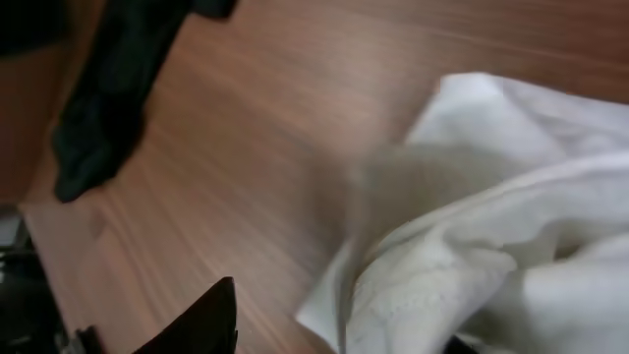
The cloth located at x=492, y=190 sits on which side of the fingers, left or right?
right
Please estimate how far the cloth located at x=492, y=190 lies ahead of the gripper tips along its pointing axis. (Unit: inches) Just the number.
2.9
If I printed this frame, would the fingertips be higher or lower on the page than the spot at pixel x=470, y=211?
lower
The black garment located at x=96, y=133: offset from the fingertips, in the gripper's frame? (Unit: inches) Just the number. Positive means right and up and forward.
[-9.8, -1.4, 10.9]
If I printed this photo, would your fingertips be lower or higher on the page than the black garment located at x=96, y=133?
lower
